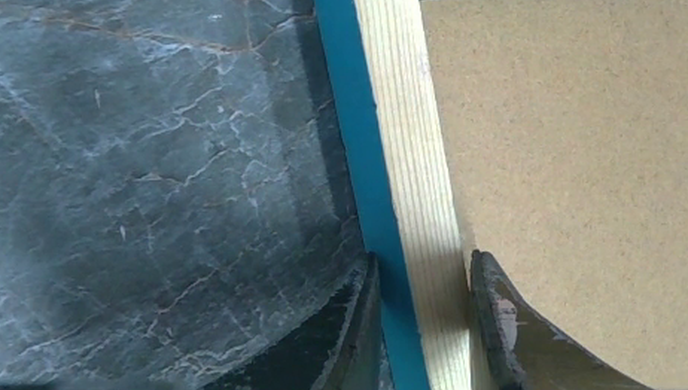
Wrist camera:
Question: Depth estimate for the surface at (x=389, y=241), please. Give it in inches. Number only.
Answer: 5.5

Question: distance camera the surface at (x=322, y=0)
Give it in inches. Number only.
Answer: 5.4

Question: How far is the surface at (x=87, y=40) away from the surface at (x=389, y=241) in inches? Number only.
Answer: 2.8

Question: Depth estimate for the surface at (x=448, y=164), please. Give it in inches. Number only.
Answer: 5.9

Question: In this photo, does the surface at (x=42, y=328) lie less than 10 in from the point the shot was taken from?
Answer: yep

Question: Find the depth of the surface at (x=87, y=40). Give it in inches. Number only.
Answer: 4.9

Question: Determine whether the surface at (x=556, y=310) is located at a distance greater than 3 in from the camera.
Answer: yep

